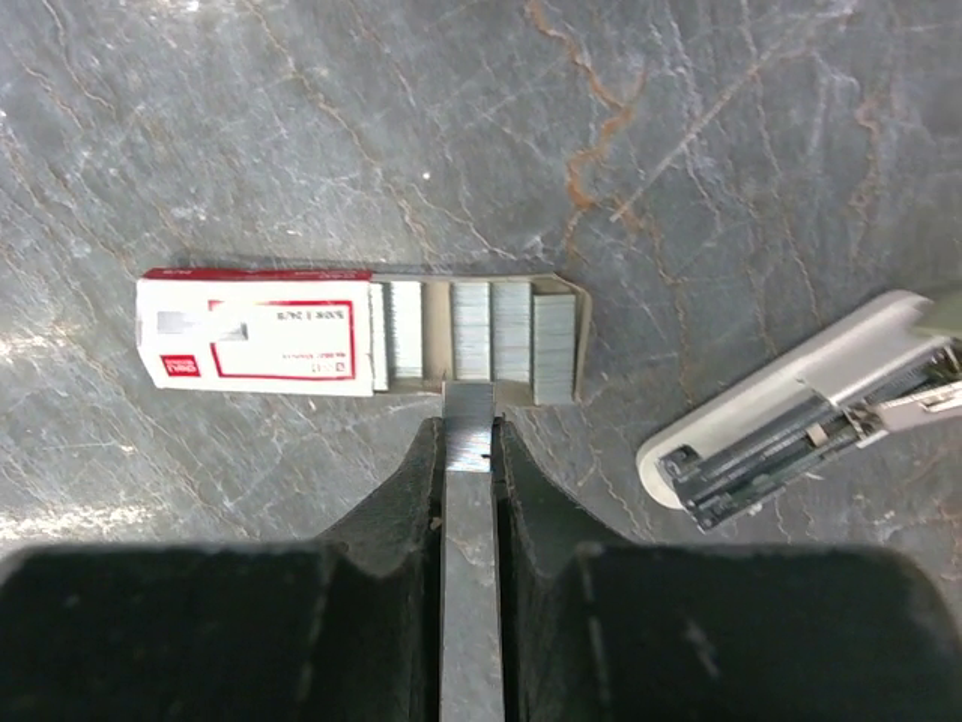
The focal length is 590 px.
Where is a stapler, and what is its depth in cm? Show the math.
Position in the image: (880, 375)
Endpoints: (786, 354), (833, 458)
Span in pixels = √((833 - 786)² + (458 - 354)²) = 114 px
Physical span ≈ 3.5 cm
Distance from the camera = focal length × physical span / span in pixels = 590 × 3.5 / 114 = 18.1 cm
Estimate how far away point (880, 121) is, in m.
0.165
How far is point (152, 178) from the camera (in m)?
0.176
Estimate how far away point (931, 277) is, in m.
0.183
